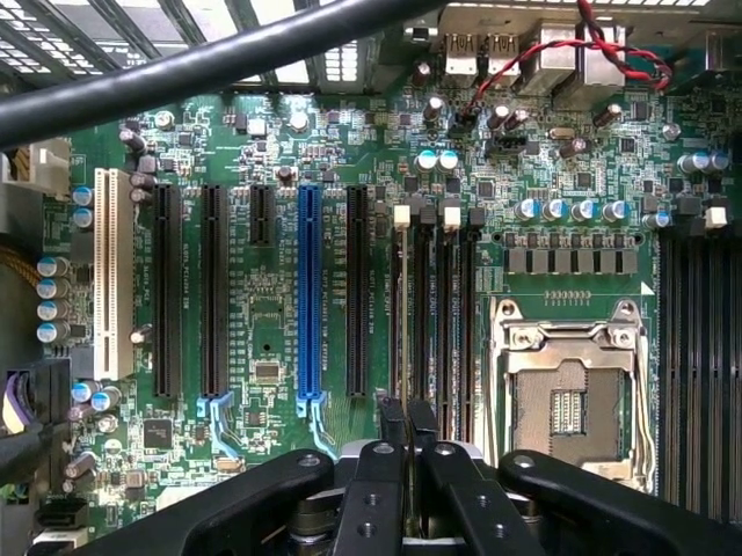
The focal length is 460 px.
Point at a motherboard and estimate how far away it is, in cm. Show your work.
Position in the image: (269, 265)
Endpoints: (43, 322), (658, 275)
Span in the image = √((658 - 43)² + (322 - 275)²) = 617 px
Physical span ≈ 27.3 cm
Depth = focal length × physical span / span in the image = 460 × 27.3 / 617 = 20.4 cm
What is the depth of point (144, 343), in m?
0.20
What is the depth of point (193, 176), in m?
0.20
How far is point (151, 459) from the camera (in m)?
0.20
